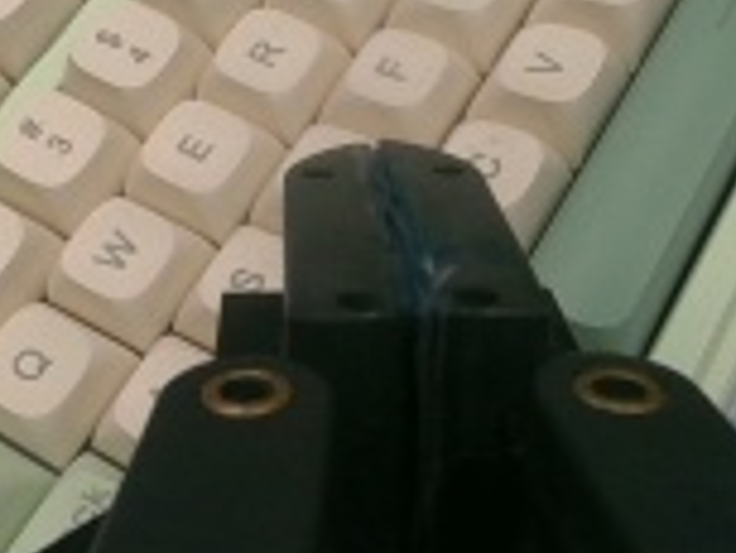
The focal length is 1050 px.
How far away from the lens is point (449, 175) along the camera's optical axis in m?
0.102

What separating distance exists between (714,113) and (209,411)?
9.4 centimetres

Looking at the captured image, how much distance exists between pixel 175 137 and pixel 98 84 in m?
0.015

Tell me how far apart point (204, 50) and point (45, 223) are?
3.5cm

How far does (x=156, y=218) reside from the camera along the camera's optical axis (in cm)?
14.1

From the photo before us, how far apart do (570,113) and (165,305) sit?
0.197 ft

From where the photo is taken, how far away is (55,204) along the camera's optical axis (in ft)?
0.473

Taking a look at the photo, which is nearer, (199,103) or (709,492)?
(709,492)

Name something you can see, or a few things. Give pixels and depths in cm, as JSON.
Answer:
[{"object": "keyboard", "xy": [262, 36], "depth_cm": 15.5}, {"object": "green space bar", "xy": [714, 16], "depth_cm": 14.9}]

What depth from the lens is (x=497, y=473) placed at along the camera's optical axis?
0.082m

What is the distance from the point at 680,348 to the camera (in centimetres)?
13.1

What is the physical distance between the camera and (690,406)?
0.073m

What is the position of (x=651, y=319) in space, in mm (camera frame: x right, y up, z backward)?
(35, -5, -132)

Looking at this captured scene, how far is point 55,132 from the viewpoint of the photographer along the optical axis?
5.80 inches

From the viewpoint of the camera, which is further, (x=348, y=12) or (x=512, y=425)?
(x=348, y=12)

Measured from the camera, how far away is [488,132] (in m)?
0.142

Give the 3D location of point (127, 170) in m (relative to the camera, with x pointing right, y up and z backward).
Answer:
(-0.035, 0.015, -0.150)
